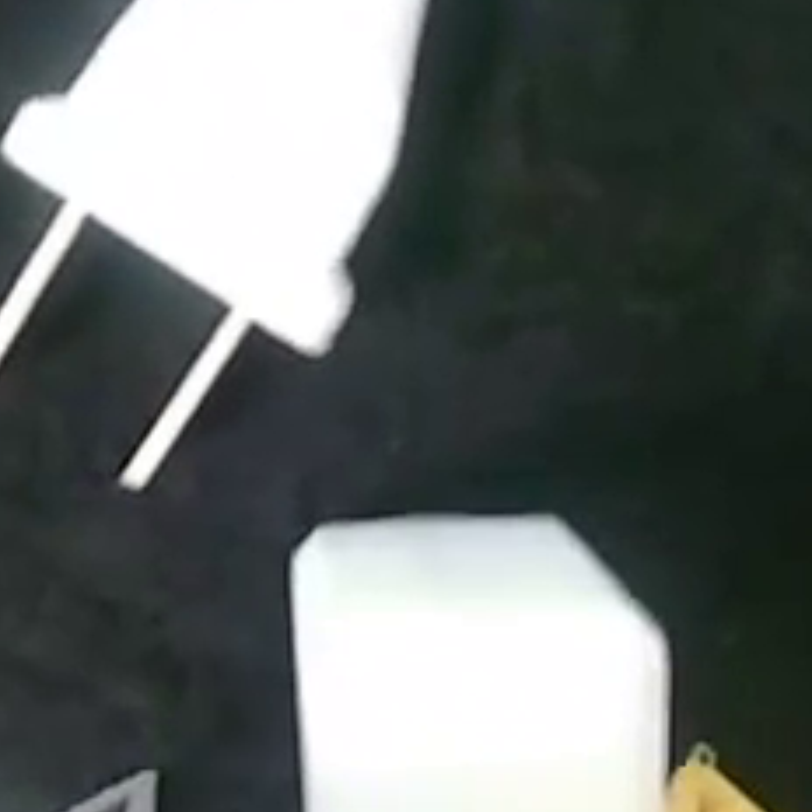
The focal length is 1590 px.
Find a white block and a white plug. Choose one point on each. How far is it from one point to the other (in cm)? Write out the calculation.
White block: pixel (477, 666), depth ≈ 9.6 cm
White plug: pixel (229, 134), depth ≈ 10.8 cm
Gap across the image ≈ 3.8 cm
Depth gap = 10.8 - 9.6 = 1.2 cm
Total distance = √(gap across the image² + depth gap²) = √(3.8² + 1.2²) = 4.0 cm
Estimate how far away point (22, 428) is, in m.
0.12
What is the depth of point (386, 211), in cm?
11.3
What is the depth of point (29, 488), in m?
0.12
